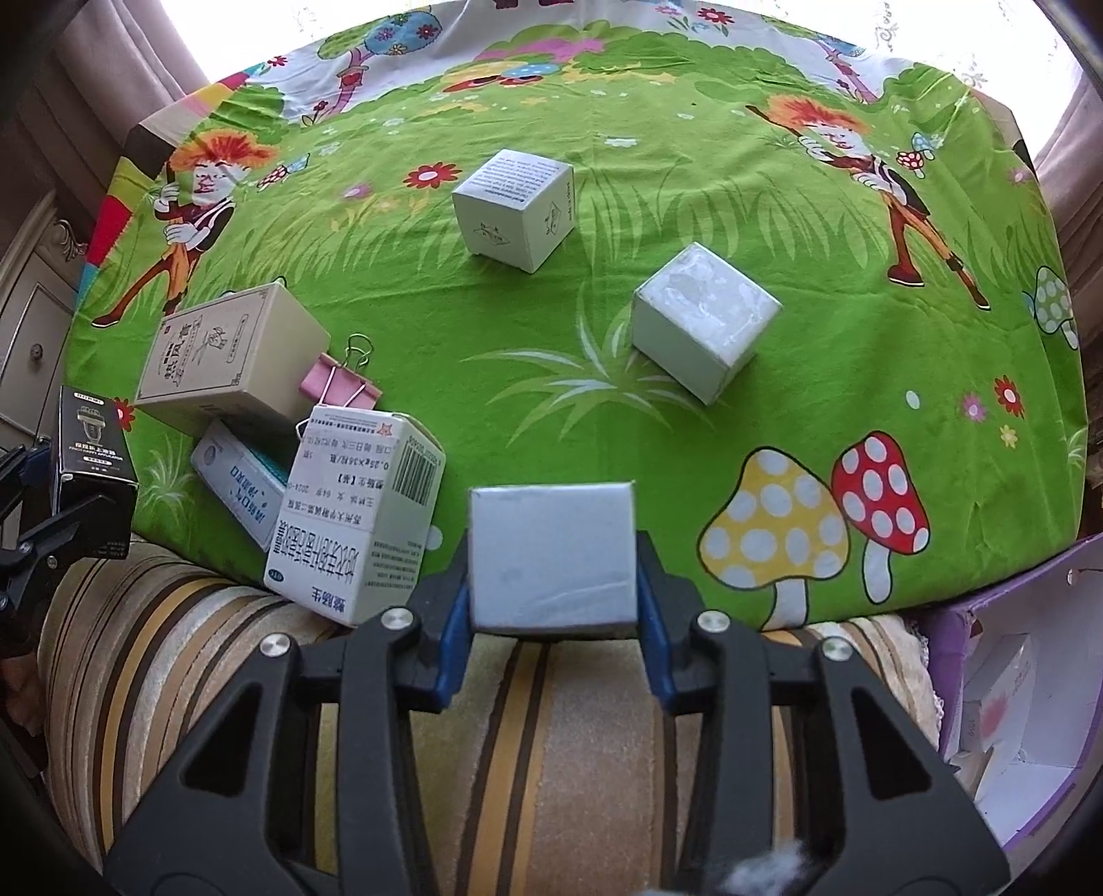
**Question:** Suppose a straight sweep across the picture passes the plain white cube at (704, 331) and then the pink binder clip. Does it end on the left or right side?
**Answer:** left

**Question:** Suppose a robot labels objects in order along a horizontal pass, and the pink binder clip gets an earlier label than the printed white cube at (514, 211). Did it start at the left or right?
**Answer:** left

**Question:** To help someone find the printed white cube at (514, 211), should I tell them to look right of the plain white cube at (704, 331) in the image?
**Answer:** no

